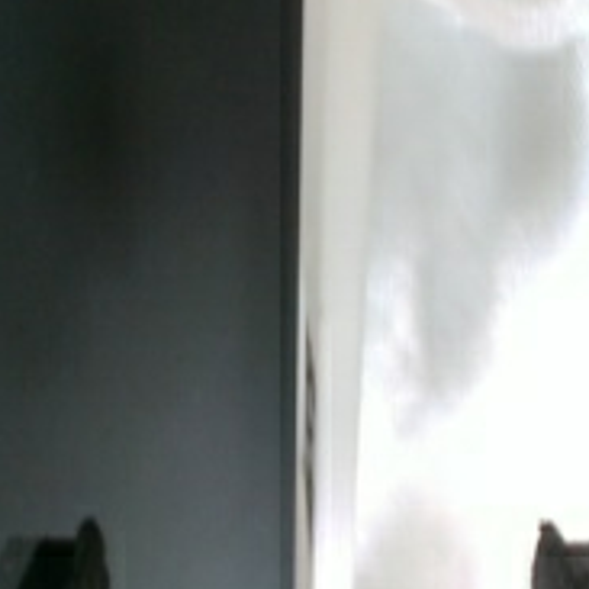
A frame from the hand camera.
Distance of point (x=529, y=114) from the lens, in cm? Estimated at 10.6 centimeters.
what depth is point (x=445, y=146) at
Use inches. Point (x=445, y=146) sits about 4.2 inches away.
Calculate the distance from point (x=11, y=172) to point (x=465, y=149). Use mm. ~91 millimeters
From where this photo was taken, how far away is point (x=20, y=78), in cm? Depth: 9.4 centimeters.
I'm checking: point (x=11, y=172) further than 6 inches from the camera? No.
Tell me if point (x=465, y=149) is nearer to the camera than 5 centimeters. No.
